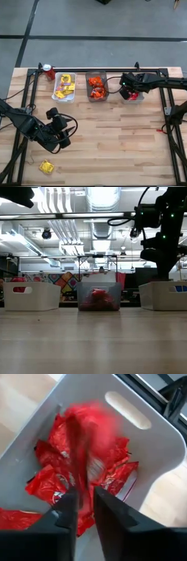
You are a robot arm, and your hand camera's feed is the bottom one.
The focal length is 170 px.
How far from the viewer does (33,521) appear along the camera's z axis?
0.177 meters

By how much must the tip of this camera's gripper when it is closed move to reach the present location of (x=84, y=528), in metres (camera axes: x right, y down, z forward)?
(-0.007, 0.051, 0.083)

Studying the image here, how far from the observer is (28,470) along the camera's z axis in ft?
0.617

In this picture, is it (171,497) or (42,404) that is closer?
(42,404)

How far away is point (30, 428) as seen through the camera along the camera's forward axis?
13.9 centimetres

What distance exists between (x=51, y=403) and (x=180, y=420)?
0.199 m

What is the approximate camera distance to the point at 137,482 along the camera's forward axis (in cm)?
20.6

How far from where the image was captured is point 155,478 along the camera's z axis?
192 millimetres

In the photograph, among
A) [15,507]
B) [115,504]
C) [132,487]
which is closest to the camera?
[115,504]

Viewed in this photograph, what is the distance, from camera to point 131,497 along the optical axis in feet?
0.653

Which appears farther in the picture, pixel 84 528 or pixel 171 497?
pixel 171 497

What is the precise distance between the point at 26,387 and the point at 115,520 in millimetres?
198

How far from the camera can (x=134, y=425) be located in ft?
0.630

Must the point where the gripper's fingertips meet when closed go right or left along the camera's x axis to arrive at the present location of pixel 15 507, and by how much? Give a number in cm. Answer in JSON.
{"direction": "left", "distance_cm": 8.3}

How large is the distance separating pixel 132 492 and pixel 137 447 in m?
0.054

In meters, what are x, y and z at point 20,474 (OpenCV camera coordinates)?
(-0.083, 0.009, 0.184)

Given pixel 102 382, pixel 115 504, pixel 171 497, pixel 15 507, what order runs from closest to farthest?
pixel 115 504 → pixel 102 382 → pixel 15 507 → pixel 171 497

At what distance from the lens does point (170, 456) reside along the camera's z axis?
18.7cm

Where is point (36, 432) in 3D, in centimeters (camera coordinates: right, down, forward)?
(-6.0, -3.7, 17.3)

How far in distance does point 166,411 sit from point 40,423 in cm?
17.6

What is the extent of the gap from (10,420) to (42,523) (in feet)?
0.558

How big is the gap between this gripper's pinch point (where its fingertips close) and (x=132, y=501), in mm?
98

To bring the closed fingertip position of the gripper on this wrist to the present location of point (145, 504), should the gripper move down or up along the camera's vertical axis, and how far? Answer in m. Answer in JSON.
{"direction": "down", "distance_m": 0.034}

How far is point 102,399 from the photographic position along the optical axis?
0.179 m

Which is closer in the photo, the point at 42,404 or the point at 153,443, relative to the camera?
the point at 42,404

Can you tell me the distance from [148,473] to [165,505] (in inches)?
3.58

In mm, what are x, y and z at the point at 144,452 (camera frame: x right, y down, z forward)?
(59, -18, 208)
